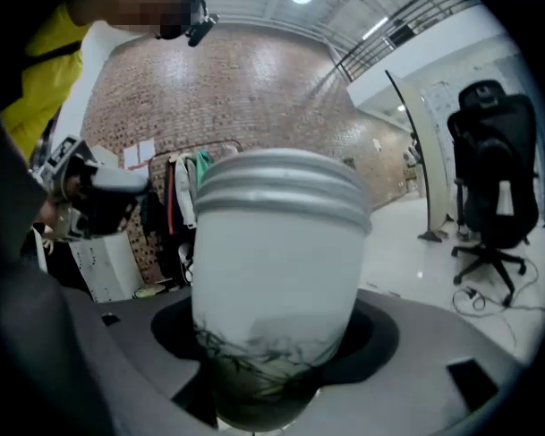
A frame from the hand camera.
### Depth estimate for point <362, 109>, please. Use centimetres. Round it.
196 cm

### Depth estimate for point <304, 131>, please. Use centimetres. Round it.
168 cm

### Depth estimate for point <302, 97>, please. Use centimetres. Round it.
164 cm

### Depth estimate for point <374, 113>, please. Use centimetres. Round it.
201 cm

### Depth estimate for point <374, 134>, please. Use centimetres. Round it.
213 cm

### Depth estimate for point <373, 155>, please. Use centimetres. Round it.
213 cm

